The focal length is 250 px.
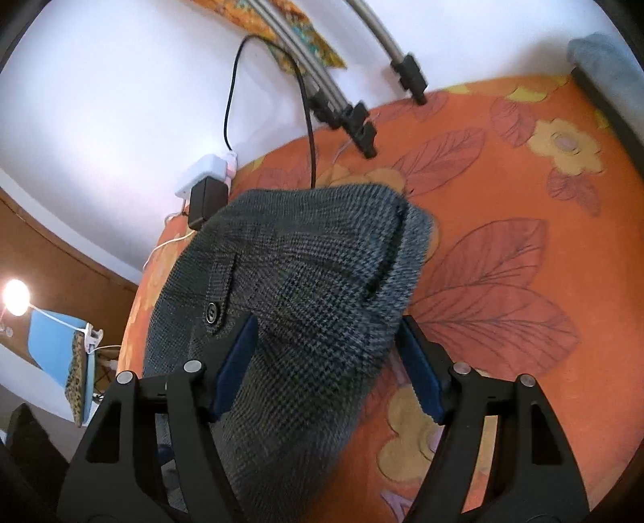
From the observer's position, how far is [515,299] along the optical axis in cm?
9.2

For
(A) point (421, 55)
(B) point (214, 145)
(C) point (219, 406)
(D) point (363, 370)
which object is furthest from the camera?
(B) point (214, 145)

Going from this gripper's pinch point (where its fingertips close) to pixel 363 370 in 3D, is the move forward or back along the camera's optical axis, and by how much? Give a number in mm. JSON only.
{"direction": "back", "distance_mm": 43}

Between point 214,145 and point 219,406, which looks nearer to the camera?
point 219,406

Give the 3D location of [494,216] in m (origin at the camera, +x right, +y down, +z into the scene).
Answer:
(0.098, -0.022, 0.116)

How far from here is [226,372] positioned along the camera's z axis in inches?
2.97

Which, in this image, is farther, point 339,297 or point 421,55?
point 421,55

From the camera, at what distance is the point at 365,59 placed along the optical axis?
18.6cm

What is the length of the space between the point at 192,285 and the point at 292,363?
130 mm

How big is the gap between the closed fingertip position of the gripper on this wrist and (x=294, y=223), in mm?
57

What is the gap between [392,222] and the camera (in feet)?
0.335

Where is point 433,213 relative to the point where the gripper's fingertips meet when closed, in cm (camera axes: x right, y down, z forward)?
(6.7, -6.2, 1.2)

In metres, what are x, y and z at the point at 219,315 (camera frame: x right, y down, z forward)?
(-0.073, 0.042, 0.161)

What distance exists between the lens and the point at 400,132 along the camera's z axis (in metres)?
0.193

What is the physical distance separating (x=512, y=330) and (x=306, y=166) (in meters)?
0.231

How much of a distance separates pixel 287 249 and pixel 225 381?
0.250 ft

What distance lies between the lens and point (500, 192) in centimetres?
11.9

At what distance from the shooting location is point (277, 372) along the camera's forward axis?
0.100 meters

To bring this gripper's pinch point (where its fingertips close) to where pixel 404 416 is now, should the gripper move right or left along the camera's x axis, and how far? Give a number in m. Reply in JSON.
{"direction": "right", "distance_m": 0.039}

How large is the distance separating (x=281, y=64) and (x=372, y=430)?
292 mm

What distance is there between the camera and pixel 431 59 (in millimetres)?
168

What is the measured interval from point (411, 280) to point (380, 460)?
9.3 centimetres

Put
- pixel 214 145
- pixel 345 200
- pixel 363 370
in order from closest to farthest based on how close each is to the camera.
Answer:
pixel 363 370 < pixel 345 200 < pixel 214 145

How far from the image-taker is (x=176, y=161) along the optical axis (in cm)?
37.1

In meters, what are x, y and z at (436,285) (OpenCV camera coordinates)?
(0.060, 0.016, 0.121)

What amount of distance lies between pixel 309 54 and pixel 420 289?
0.169 meters

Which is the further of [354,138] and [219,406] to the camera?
[354,138]
